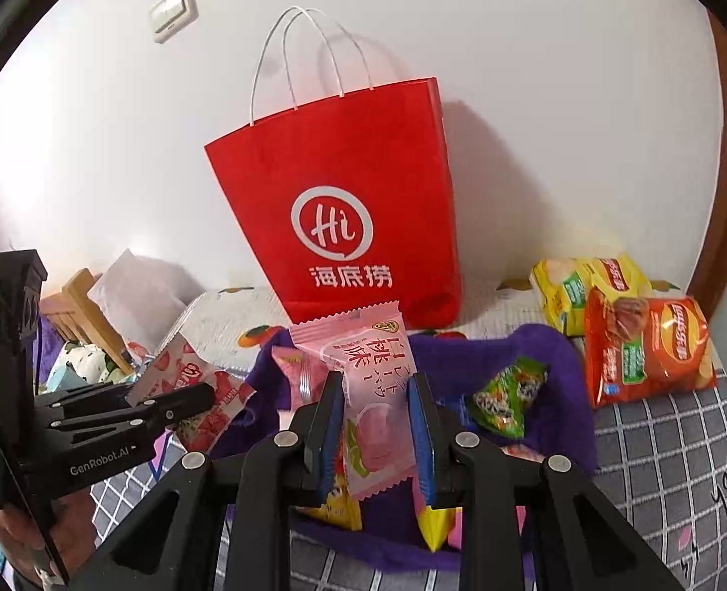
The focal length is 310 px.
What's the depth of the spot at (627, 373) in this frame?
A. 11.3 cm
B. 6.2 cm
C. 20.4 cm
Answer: C.
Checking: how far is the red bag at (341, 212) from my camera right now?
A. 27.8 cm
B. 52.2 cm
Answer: A.
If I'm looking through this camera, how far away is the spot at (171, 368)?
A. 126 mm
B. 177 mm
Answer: B.
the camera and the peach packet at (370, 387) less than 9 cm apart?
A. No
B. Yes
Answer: A.
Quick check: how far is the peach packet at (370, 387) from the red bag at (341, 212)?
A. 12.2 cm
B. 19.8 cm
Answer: B.
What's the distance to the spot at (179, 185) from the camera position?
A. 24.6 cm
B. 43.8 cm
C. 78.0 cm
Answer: B.
